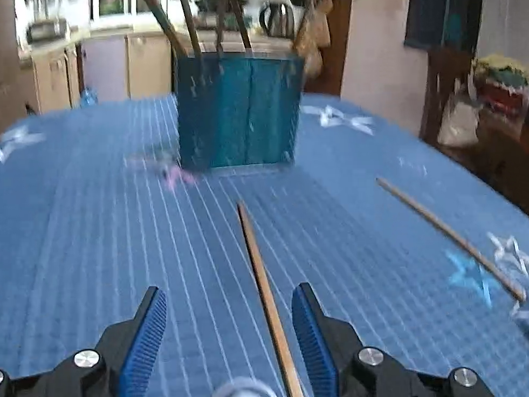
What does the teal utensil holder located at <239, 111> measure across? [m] 0.140
